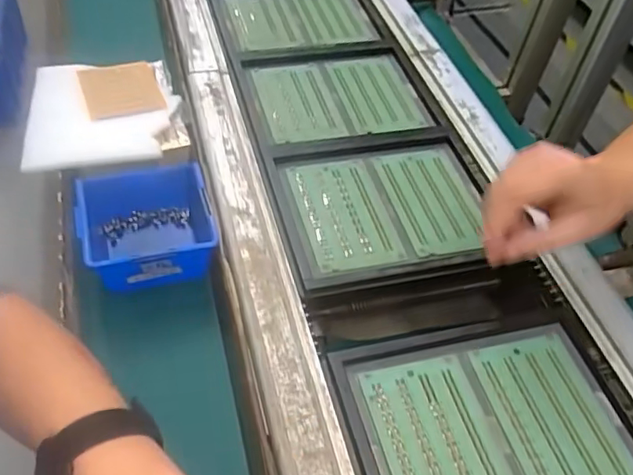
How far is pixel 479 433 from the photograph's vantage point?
1.413ft

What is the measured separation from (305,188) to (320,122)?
4.21 inches

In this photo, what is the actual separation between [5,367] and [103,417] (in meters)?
0.075

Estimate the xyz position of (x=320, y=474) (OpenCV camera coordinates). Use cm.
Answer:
(0.3, 16.3, 38.4)

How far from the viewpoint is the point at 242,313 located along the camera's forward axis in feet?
1.556

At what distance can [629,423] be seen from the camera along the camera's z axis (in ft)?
1.442

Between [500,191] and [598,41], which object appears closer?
[500,191]

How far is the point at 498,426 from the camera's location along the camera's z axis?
0.435 metres

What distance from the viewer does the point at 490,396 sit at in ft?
1.475

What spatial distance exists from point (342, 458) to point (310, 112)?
0.392m

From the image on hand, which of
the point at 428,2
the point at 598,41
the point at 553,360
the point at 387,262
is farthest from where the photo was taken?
the point at 428,2

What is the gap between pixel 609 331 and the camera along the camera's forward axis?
0.479 meters

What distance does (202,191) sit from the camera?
1.844 feet

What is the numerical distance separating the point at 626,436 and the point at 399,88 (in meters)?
0.453

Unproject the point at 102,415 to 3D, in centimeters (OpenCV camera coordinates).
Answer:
(-12.7, 10.5, 32.5)

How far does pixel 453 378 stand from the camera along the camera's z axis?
1.498 ft

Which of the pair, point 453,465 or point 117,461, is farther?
point 453,465

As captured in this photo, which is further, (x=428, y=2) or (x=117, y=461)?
(x=428, y=2)

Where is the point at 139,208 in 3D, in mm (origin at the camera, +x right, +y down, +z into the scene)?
(-185, -29, 588)

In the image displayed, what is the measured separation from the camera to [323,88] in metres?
0.688

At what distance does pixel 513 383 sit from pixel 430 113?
1.135 feet

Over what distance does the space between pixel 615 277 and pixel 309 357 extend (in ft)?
1.373

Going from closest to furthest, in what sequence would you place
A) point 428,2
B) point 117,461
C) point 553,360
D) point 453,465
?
1. point 117,461
2. point 453,465
3. point 553,360
4. point 428,2
